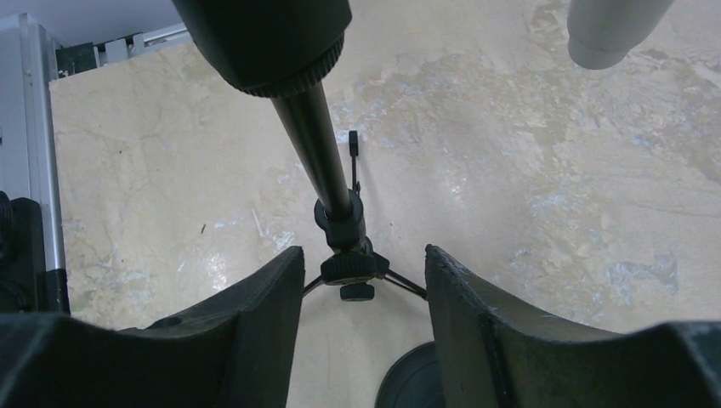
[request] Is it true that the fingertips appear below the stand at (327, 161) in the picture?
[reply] yes
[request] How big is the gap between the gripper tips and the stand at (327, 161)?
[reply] approx 6.7 cm
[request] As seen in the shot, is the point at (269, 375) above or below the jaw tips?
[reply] below
